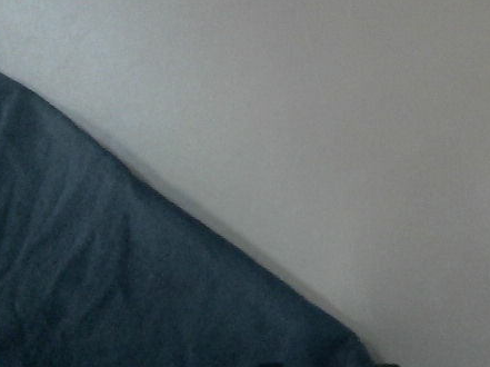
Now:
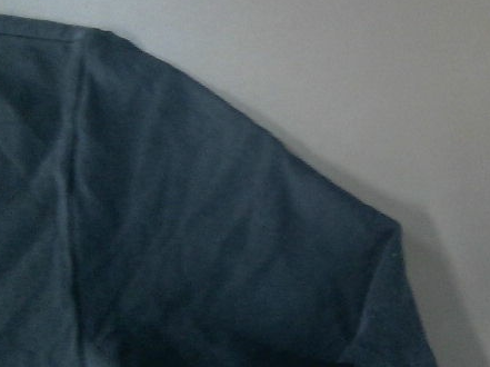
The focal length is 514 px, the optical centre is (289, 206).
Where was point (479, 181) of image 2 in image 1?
[335, 209]
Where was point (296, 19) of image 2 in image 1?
[155, 37]
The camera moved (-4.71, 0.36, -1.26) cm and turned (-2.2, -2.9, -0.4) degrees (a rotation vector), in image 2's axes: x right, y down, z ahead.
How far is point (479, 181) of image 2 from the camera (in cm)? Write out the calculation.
Same point in image 1: (335, 209)
Lens distortion: small
With the camera's turn undone = (335, 209) rotated by (2.2, 2.9, 0.4) degrees = (361, 190)
Parallax in x = 361 - 479 = -118 px
Pixels from centre = 361 - 289 = 72 px
Depth = (focal length × move right - pixels from centre × move ahead) / parallax = (514 × (-4.71) - 72 × (-1.26)) / (-118) = (-2420.94 - (-90.72)) / (-118) = -2330.22 / (-118) = 19.7 cm
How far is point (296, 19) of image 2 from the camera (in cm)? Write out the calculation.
Same point in image 1: (155, 37)
Lens distortion: small
With the camera's turn undone = (155, 37) rotated by (2.2, 2.9, 0.4) degrees = (182, 16)
Parallax in x = 182 - 296 = -114 px
Pixels from centre = 182 - 289 = -107 px
Depth = (focal length × move right - pixels from centre × move ahead) / parallax = (514 × (-4.71) - (-107) × (-1.26)) / (-114) = (-2420.94 - 134.82) / (-114) = -2555.76 / (-114) = 22.4 cm
